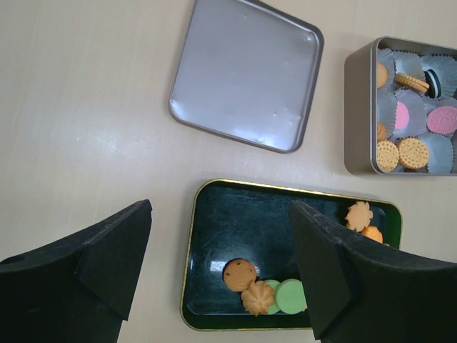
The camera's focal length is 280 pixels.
how far do the fingers have to go forward to get to the paper cup at pixel column 440, row 163
(in centimeters) No need to be exact.
Answer: 20
Camera distance of the green cookie at pixel column 289, row 294 (centimeters)? No need to be exact.
Answer: 36
By how much should the gripper move forward to bring its tips level with the dark tray at pixel column 240, row 218 (centimeters)? No need to be exact.
Answer: 10
How big is the sideways gap from the hand to the paper cup at pixel column 440, row 163, and which way (centimeters)? No need to be exact. Count right as positive.
Answer: 33
L/R offset to the green cookie at pixel column 289, row 294 from the tips (centimeters)? No need to be exact. Count right as positive.
Answer: 8
